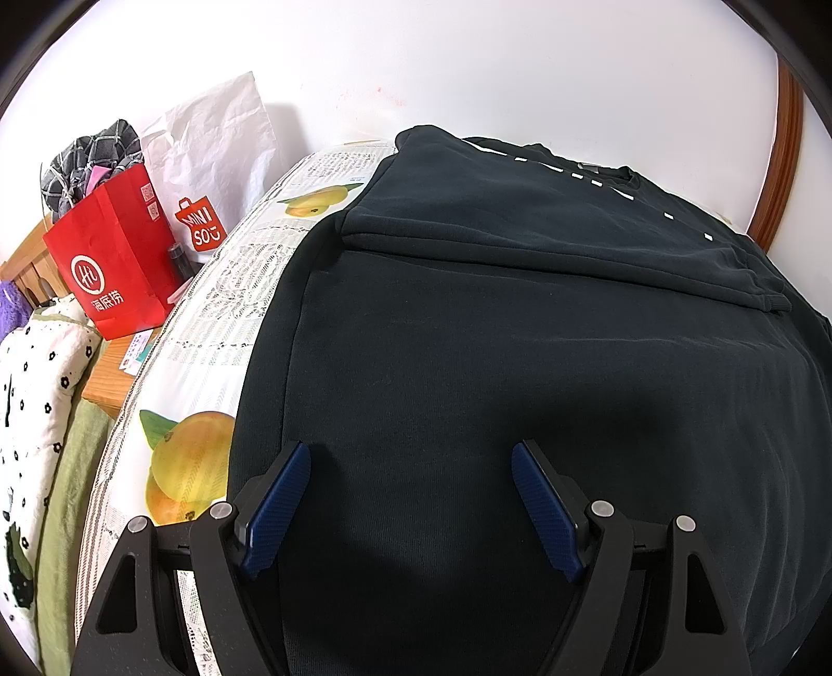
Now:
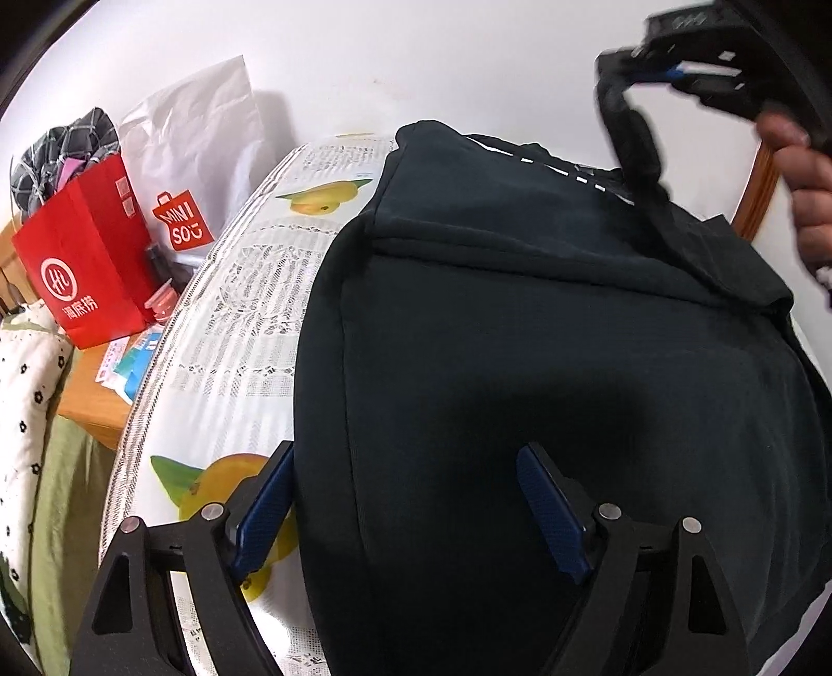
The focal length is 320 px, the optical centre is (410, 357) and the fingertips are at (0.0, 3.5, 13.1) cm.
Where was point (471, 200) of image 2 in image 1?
[447, 198]
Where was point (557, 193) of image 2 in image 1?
[546, 189]
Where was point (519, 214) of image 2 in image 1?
[495, 210]
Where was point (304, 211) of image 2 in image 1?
[297, 214]
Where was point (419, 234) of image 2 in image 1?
[389, 230]
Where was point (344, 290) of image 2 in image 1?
[310, 281]
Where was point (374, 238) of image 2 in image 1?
[344, 234]
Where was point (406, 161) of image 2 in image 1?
[396, 164]
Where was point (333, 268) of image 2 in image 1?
[301, 261]
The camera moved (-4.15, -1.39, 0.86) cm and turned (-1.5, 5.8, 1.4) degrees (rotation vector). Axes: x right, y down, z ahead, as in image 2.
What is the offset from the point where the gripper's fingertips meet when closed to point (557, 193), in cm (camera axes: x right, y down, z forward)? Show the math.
Match in image 1: (546, 189)
Lens distortion: too large to triangulate
Depth by eye ≈ 25.0 cm
Right of the camera ≈ 13.9 cm
Down from the camera ≈ -15.6 cm
Offset = (right, down, depth) − fingertips = (13.9, -15.6, 25.0) − (0.0, 3.5, 13.1) = (13.9, -19.1, 11.9) cm
Between the fingers? no
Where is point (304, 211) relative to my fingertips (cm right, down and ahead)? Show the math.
Match in image 1: (297, 214)
Lens distortion: too large to triangulate
Depth by eye ≈ 23.2 cm
Right of the camera ≈ -8.7 cm
Down from the camera ≈ -12.0 cm
Offset = (right, down, depth) − fingertips = (-8.7, -12.0, 23.2) − (0.0, 3.5, 13.1) = (-8.7, -15.5, 10.1) cm
Between the fingers? no
